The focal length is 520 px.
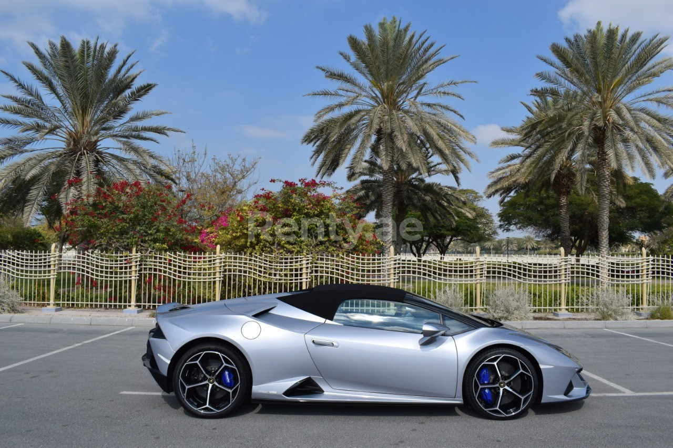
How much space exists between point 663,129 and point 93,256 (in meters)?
18.2

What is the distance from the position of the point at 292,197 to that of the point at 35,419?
10.3 metres

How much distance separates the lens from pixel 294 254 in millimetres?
13961

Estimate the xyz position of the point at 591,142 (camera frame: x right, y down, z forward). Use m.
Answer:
(9.32, -2.97, 18.81)

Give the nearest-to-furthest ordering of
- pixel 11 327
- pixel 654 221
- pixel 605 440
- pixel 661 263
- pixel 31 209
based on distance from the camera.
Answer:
pixel 605 440 < pixel 11 327 < pixel 661 263 < pixel 31 209 < pixel 654 221

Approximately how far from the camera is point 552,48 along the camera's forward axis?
17.9 meters

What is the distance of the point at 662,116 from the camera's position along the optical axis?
1788 centimetres

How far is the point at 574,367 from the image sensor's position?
481 cm

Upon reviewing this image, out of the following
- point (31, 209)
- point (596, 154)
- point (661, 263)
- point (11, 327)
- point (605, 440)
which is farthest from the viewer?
point (596, 154)

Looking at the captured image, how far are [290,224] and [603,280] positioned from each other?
8511 millimetres

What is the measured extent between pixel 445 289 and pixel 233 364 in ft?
29.2

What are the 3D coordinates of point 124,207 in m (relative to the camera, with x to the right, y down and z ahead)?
(-5.78, -0.45, 14.09)

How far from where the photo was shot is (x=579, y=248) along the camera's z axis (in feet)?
143

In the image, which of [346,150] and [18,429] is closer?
[18,429]

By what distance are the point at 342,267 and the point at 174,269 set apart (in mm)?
4371

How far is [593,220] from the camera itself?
134 ft

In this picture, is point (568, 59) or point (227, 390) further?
point (568, 59)

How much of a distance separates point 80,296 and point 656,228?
40.6 m

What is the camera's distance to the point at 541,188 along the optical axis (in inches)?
1131

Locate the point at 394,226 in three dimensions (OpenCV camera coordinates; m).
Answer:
(4.86, 0.18, 43.16)

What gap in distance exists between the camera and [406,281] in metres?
14.0

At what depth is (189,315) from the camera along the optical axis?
506 cm

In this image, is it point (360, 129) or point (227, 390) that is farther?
point (360, 129)
